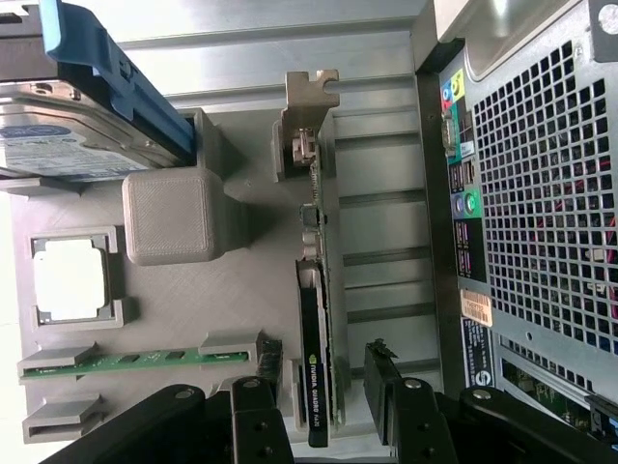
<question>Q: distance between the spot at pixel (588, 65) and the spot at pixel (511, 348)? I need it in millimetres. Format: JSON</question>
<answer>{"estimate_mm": 165}</answer>
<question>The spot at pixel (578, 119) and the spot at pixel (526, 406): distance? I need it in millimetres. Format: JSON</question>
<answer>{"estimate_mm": 104}</answer>
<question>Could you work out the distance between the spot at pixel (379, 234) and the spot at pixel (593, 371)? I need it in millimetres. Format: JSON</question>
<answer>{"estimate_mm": 147}</answer>
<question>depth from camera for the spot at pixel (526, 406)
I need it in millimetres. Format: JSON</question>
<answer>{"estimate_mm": 92}</answer>
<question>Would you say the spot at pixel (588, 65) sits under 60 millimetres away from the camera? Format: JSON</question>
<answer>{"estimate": false}</answer>
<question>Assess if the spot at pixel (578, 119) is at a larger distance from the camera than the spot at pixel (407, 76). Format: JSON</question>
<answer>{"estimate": false}</answer>
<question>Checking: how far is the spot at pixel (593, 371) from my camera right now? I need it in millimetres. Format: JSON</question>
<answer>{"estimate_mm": 137}</answer>
